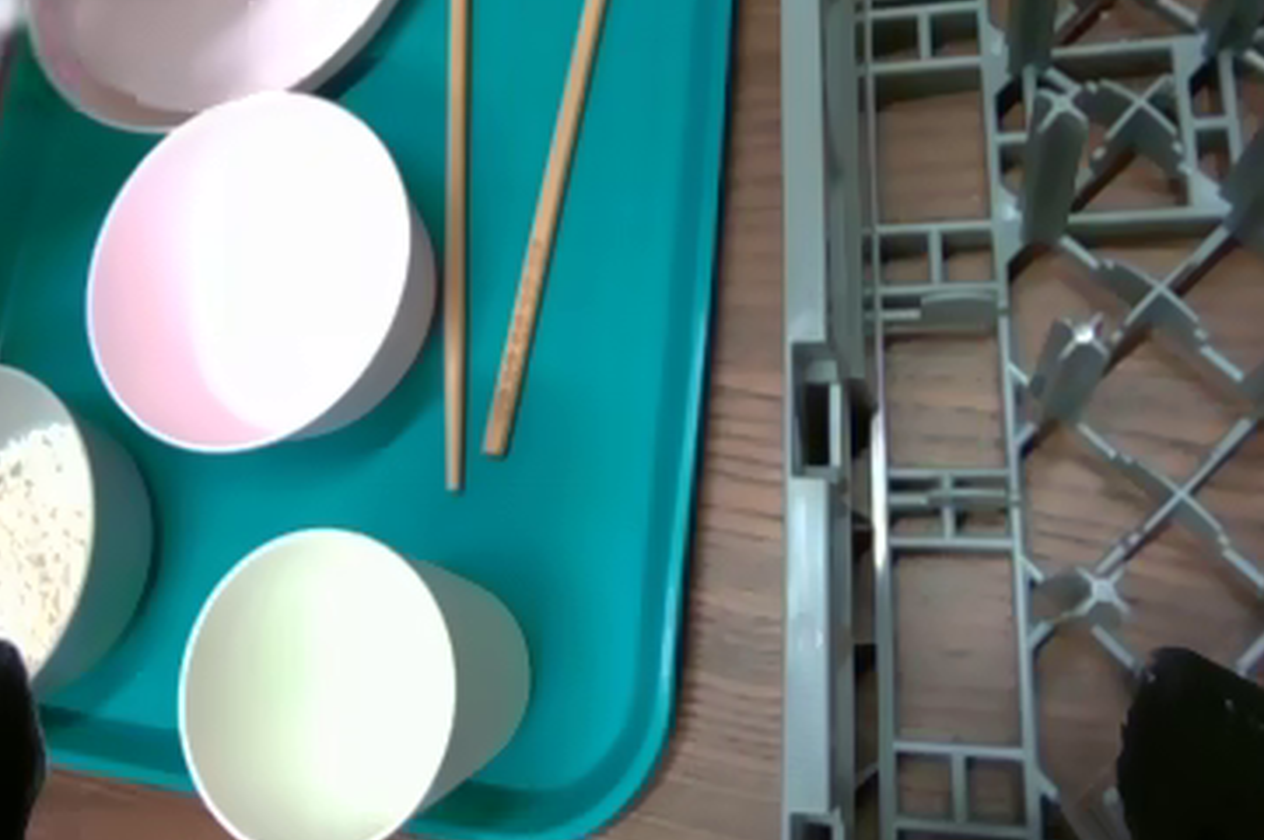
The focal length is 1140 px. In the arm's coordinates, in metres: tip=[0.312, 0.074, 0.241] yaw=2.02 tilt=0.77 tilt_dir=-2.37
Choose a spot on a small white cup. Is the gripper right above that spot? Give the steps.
Small white cup: pixel (355, 666)
Spot straight below the gripper: (791, 664)
Error right in the image ≈ -0.117 m
Error up in the image ≈ -0.003 m
Image right, in the arm's axes = (cos(yaw), sin(yaw)) = (cos(2.02), sin(2.02)) = (-0.434, 0.901)
Image up, in the arm's axes = (-sin(yaw), cos(yaw)) = (-0.901, -0.434)
Move = error right × image right + error up × image up = -0.117 × (-0.434, 0.901) + (-0.003) × (-0.901, -0.434) = (0.053, -0.104) m
Target = tip + move = (0.312, 0.074) + (0.053, -0.104) = (0.365, -0.030) m
Distance to move = √(0.053² + (-0.104)²) = 0.117 m
Lined up (within 0.02 m)? 0.117 ≥ 0.02, so no
